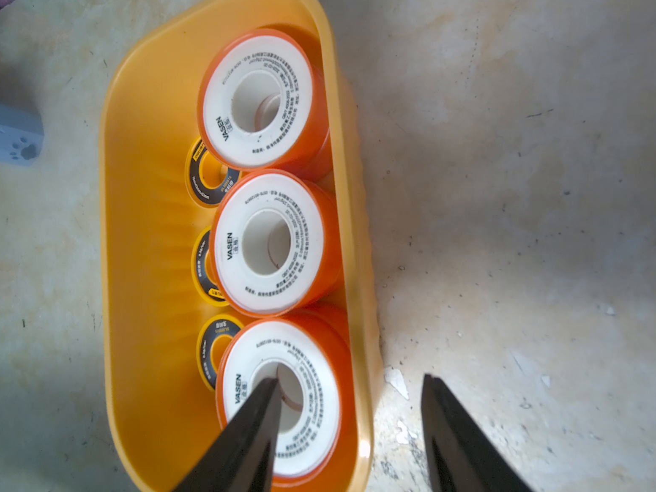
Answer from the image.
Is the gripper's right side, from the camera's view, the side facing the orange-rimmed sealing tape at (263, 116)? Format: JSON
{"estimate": "no"}
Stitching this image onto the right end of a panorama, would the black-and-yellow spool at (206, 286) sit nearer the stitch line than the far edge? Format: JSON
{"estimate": "yes"}
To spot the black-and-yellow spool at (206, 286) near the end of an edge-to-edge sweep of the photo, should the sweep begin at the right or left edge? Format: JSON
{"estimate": "right"}
